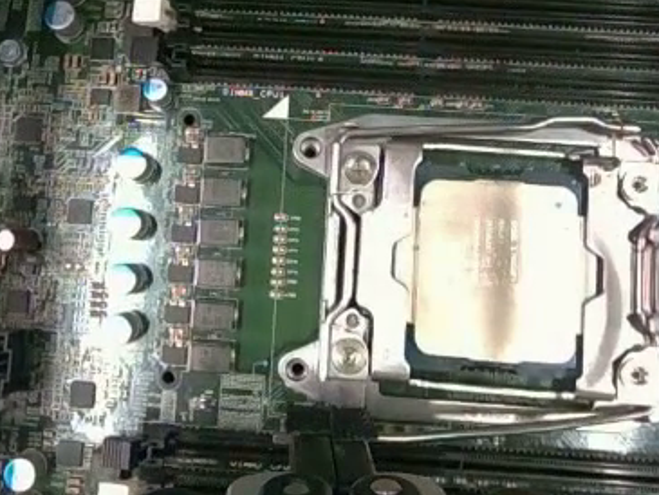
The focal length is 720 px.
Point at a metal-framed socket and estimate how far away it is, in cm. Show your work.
Location: (345, 262)
Endpoints: (488, 435), (491, 124)
Apparent size = sqrt((491 - 488)^2 + (435 - 124)^2) = 311 px
Actual size ≈ 7.8 cm
Distance from the camera = focal length * actual size / apparent size = 720 * 7.8 / 311 = 18.1 cm
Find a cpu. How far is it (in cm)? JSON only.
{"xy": [499, 271], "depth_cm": 17.5}
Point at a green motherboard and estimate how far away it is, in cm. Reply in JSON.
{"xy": [253, 192], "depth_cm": 18.8}
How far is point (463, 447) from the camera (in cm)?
17.6
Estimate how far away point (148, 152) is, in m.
0.191
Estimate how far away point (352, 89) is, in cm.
19.0
